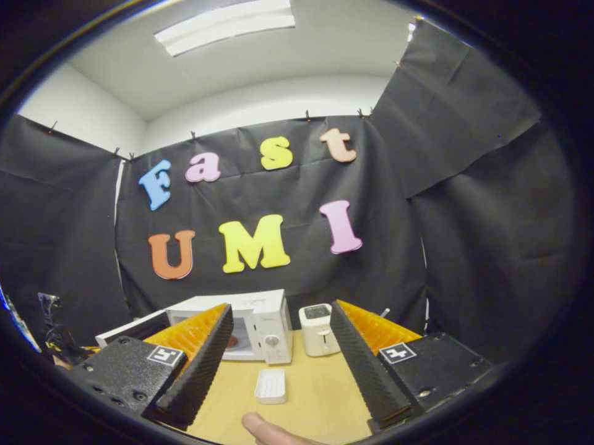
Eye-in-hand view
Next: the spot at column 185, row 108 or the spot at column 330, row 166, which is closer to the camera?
The spot at column 330, row 166.

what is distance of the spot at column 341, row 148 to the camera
117.1 centimeters.

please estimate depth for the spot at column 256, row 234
105.0 centimeters.

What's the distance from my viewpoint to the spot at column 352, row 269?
99.6 centimeters.

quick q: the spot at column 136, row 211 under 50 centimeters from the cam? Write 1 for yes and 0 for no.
0

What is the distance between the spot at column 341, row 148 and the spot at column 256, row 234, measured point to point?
79.7 centimeters.

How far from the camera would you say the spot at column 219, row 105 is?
155.9 centimeters.

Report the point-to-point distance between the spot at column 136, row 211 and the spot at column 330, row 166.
124.2 centimeters.

